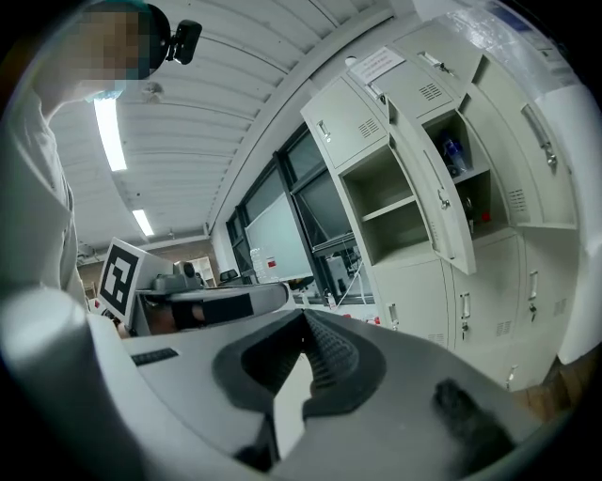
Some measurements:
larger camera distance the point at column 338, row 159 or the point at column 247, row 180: the point at column 247, row 180
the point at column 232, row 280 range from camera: 2.56 meters
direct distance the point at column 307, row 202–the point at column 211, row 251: 3.82 meters
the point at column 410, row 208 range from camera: 0.73 meters
